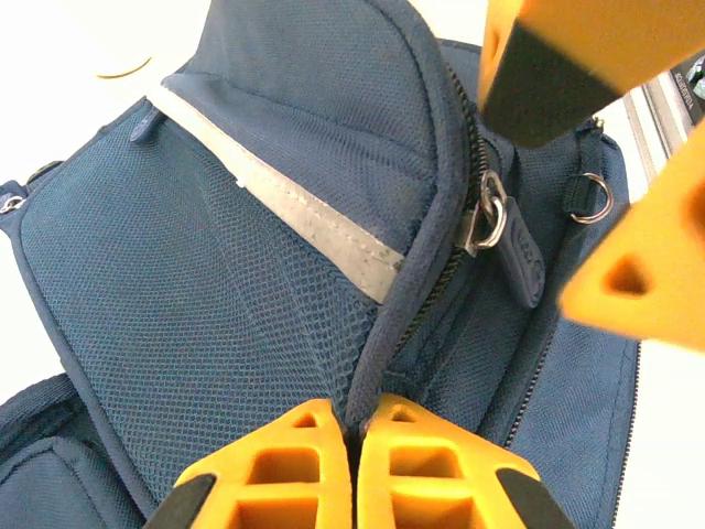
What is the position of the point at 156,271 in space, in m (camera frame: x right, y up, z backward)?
(-0.072, -0.004, -0.162)

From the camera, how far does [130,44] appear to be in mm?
434

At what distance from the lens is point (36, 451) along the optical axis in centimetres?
13.5

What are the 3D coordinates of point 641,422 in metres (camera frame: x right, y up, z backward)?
(0.139, -0.076, -0.201)

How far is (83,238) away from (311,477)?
0.513ft

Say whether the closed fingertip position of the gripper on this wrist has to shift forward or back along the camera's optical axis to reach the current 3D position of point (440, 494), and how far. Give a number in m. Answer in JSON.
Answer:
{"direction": "back", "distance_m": 0.036}

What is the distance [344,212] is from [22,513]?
0.138 metres

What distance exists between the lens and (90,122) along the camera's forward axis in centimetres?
40.5

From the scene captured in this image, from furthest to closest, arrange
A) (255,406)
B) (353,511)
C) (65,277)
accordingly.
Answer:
1. (65,277)
2. (255,406)
3. (353,511)

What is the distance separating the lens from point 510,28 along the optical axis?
0.233 feet

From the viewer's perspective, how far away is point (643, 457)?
192mm

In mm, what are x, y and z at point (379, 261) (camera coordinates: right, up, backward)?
(5, 0, -72)

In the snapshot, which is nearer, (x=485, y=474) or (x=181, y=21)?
(x=485, y=474)

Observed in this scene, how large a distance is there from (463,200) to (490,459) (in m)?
0.042

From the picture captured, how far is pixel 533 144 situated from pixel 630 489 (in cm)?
17.9

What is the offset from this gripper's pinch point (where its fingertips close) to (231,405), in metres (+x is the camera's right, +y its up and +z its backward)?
(-0.034, -0.006, -0.028)

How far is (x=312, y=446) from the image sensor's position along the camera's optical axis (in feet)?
0.232

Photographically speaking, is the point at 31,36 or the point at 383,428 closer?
the point at 383,428

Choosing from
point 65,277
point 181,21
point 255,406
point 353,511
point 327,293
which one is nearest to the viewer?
point 353,511

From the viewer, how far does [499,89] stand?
0.079m

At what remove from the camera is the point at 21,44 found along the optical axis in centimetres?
52.7

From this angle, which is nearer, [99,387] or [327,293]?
[327,293]

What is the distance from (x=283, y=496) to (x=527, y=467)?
0.036m

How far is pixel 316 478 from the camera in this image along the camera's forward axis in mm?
73

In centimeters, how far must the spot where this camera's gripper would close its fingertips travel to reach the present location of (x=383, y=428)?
1.9

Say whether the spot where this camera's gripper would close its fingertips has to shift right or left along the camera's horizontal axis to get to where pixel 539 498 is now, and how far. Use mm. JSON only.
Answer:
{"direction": "right", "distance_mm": 24}

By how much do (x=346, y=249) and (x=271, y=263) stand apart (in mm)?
47
